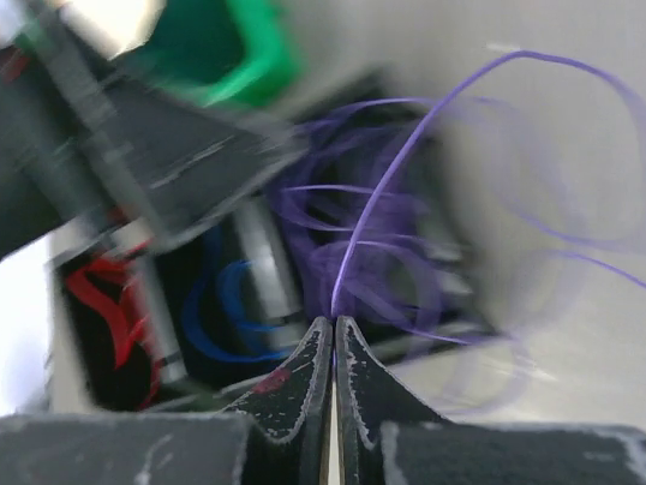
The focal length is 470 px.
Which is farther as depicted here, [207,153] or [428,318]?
[428,318]

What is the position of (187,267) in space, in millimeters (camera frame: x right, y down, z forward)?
(-114, 21, 405)

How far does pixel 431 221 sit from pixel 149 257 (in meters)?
0.227

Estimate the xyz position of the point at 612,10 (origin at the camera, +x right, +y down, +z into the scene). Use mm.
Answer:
(178, -142, 283)

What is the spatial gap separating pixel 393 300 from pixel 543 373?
0.112 m

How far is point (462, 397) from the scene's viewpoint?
33.4cm

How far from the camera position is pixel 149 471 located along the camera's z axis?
0.103 ft

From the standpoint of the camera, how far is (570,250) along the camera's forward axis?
11.67 inches

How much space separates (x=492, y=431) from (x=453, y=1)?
1.182ft

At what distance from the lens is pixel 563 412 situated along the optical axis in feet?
0.983

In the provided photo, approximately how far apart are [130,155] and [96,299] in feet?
1.071

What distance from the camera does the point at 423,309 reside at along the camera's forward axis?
31.4 cm

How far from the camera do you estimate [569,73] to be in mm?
295

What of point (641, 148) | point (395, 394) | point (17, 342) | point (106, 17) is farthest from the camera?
point (17, 342)

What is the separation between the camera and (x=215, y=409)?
400mm

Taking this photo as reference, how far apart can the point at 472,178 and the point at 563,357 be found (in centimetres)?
13.6

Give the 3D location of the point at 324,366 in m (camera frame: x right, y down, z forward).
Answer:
(0.000, 0.027, 0.101)

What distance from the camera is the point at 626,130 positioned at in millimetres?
280

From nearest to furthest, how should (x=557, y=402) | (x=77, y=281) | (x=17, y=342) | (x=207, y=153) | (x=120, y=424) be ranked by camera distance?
(x=120, y=424) < (x=207, y=153) < (x=557, y=402) < (x=77, y=281) < (x=17, y=342)

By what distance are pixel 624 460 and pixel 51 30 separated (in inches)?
7.18

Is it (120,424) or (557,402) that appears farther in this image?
(557,402)

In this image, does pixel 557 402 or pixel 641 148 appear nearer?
pixel 641 148

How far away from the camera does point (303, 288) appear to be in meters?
0.314
